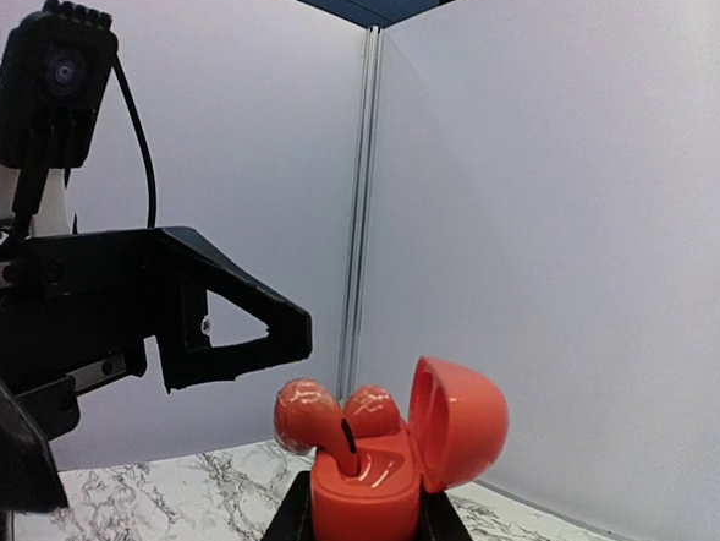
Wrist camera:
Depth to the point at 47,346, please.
about 12 centimeters

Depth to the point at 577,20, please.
about 57 centimeters

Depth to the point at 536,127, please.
about 65 centimeters

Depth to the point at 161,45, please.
about 63 centimeters

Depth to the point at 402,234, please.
about 88 centimeters

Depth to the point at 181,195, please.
about 70 centimeters

